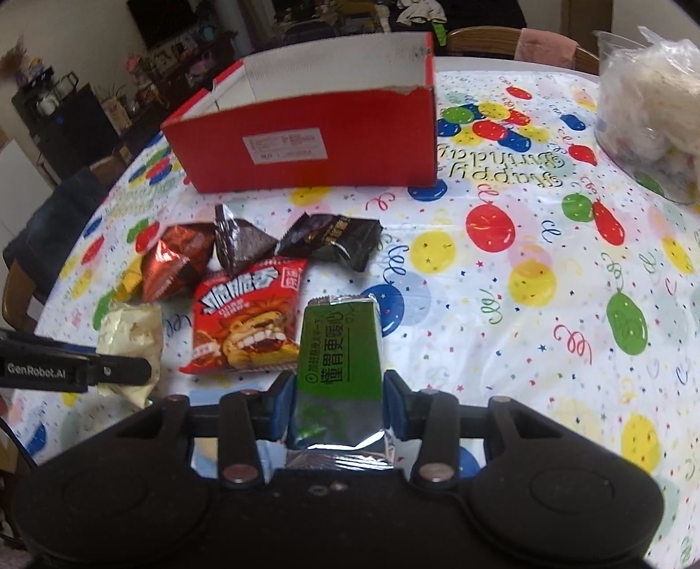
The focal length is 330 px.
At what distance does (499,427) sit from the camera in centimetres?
7.3

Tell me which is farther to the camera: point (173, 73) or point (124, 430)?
point (173, 73)

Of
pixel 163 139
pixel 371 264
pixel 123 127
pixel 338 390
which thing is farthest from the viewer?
pixel 123 127

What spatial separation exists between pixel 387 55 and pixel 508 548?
0.485 metres

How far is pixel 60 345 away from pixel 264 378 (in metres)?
0.163

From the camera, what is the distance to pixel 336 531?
0.042 meters

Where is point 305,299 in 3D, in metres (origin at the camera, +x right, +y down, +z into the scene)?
(-0.035, 0.011, 0.258)

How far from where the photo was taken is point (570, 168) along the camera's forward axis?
0.292m

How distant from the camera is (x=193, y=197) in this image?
37.7 centimetres

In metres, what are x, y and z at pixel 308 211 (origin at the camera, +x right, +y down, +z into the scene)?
(-0.040, -0.070, 0.315)

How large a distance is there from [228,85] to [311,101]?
23.5 centimetres

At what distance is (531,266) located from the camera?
0.770 ft

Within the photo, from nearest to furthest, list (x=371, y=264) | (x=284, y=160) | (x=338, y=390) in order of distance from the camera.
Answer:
(x=338, y=390) → (x=371, y=264) → (x=284, y=160)

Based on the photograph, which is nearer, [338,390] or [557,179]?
[338,390]

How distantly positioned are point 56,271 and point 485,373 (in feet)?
2.420

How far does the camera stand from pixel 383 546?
0.038 metres

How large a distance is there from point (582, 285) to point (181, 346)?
0.333m

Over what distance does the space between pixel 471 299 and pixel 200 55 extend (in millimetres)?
4109

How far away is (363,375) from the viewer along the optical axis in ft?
0.460

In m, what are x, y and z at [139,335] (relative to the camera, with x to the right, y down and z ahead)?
(-0.145, 0.033, 0.194)

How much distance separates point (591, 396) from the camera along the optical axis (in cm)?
17.0

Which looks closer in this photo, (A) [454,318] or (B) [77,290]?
(A) [454,318]

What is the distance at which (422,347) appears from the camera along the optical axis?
0.218 m
